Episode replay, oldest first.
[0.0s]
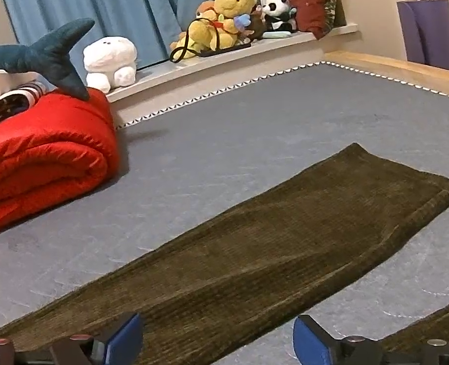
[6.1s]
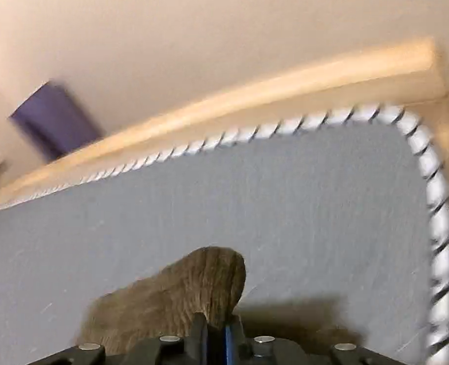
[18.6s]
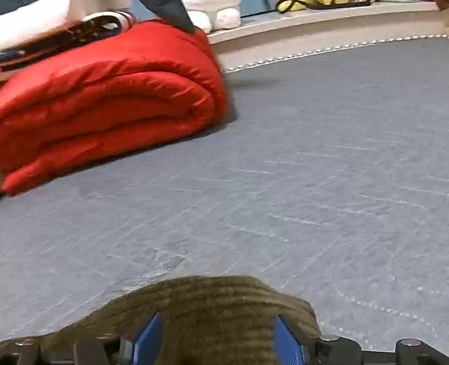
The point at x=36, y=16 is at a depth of 743 mm.
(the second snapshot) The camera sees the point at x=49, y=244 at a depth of 597 mm.
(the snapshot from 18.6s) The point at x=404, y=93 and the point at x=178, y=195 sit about 529 mm from each other.
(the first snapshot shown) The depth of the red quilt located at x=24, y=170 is 827 mm.
